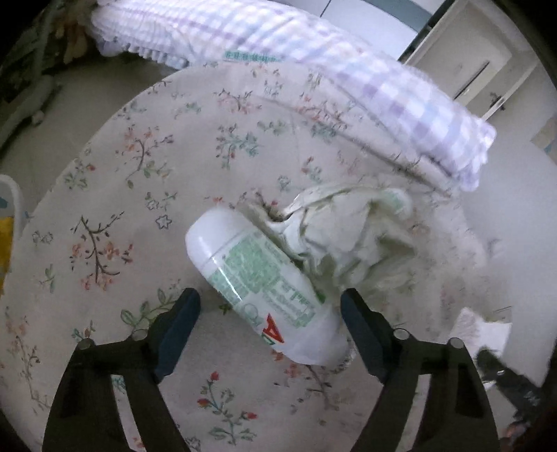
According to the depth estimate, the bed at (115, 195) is 10.7 cm from the camera.
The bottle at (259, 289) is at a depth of 9.0 cm.
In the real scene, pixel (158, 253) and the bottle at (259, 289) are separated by 5.9 cm, point to point.
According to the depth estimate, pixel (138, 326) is 8.4 cm from the camera.
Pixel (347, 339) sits 9.7 cm from the camera.
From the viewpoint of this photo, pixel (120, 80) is 36.9 cm away.
